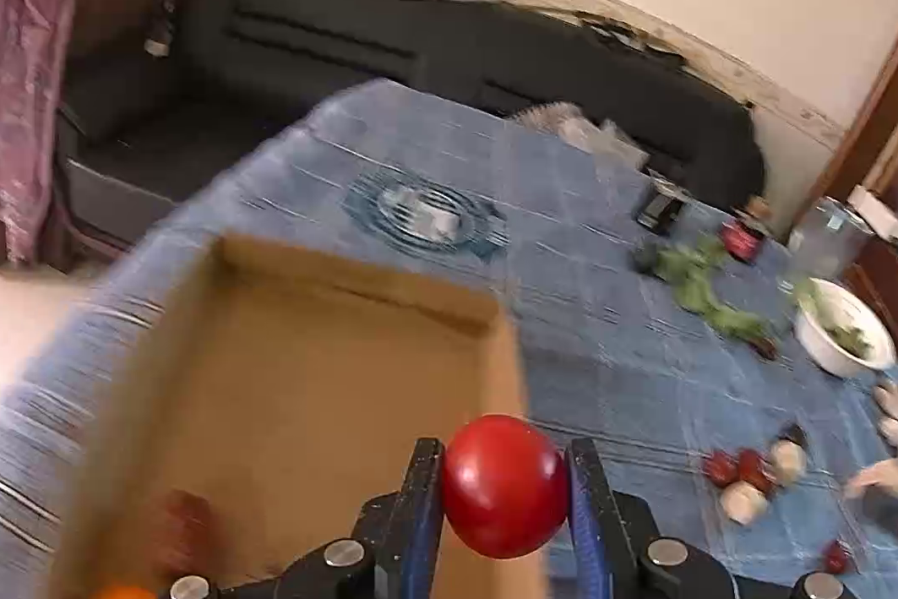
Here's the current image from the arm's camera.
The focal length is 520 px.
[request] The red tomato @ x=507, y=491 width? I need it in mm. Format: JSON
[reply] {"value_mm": 27}
